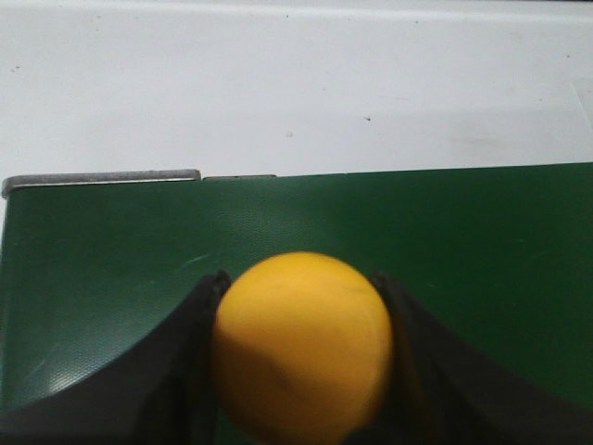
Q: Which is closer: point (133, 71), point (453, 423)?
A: Point (453, 423)
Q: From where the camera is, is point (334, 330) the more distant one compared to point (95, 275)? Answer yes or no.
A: No
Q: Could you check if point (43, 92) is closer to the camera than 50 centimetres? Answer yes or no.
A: Yes
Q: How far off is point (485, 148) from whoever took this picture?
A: 30.4 centimetres
